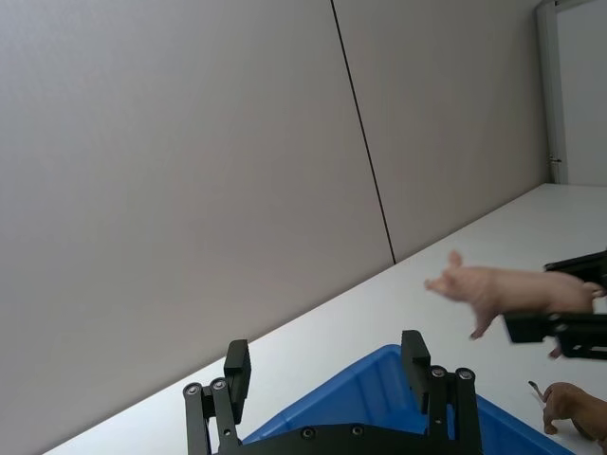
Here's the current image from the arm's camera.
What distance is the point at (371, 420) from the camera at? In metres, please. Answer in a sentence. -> In this image, the depth of the point at (371, 420) is roughly 0.343 metres.
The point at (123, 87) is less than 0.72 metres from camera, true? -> yes
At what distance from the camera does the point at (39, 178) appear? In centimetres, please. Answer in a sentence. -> Relative to the camera, the point at (39, 178) sits at a depth of 40.5 centimetres.
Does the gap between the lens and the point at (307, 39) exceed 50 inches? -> no
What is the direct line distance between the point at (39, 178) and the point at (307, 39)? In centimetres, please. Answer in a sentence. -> The straight-line distance between the point at (39, 178) and the point at (307, 39) is 38.4 centimetres.
